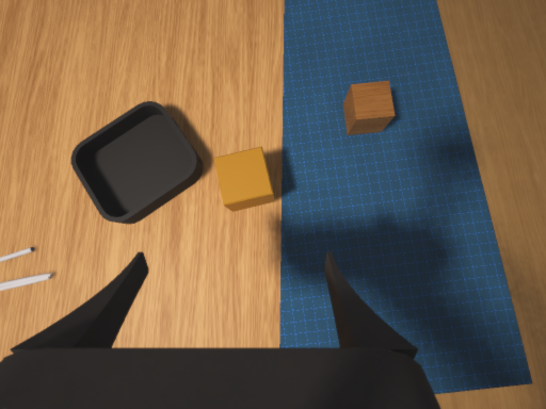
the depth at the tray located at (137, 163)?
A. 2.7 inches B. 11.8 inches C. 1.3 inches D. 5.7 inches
B
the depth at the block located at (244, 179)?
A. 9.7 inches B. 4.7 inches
A
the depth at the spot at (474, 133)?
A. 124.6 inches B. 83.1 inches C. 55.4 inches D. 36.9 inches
D
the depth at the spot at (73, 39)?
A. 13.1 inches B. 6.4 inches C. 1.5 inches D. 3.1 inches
A
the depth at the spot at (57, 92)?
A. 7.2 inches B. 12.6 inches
B
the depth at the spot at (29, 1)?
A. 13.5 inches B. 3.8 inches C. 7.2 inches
A
